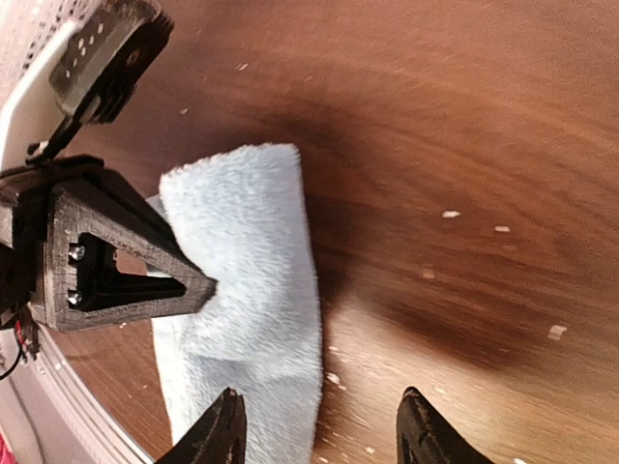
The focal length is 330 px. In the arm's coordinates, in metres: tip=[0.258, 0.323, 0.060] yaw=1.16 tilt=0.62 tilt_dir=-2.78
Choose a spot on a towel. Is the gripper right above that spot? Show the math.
Towel: pixel (233, 207)
Spot straight below the gripper: (369, 354)
Error right in the image ≈ -0.036 m
Error up in the image ≈ 0.064 m
Image right, in the arm's axes = (cos(yaw), sin(yaw)) = (cos(1.16), sin(1.16)) = (0.399, 0.917)
Image up, in the arm's axes = (-sin(yaw), cos(yaw)) = (-0.917, 0.399)
Move = error right × image right + error up × image up = -0.036 × (0.399, 0.917) + 0.064 × (-0.917, 0.399) = (-0.073, -0.007) m
Goal = tip + move = (0.258, 0.323) + (-0.073, -0.007) = (0.185, 0.316) m
Length of the move = √((-0.073)² + (-0.007)²) = 0.073 m
Lined up (within 0.02 m)? 0.073 ≥ 0.02, so no
